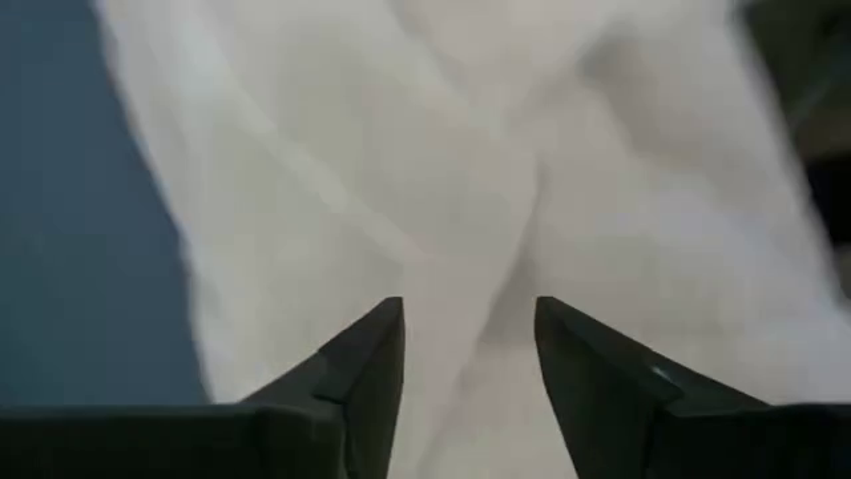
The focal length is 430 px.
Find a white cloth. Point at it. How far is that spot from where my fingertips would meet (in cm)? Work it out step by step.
Where the fingertips would meet: at (469, 319), depth ~ 11.0 cm
White cloth: at (468, 155), depth ~ 19.0 cm
Ahead = object depth - fingertip depth = 19.0 - 11.0 = 8.0 cm
Right of the fingertips ~ 0.7 cm
Down from the fingertips ~ -5.8 cm
Distance = sqrt(ahead**2 + right**2 + down**2) = sqrt(8.0**2 + 0.7**2 + (-5.8)**2) = 9.9 cm
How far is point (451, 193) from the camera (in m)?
0.192
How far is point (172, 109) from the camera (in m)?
0.201
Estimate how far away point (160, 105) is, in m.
0.201
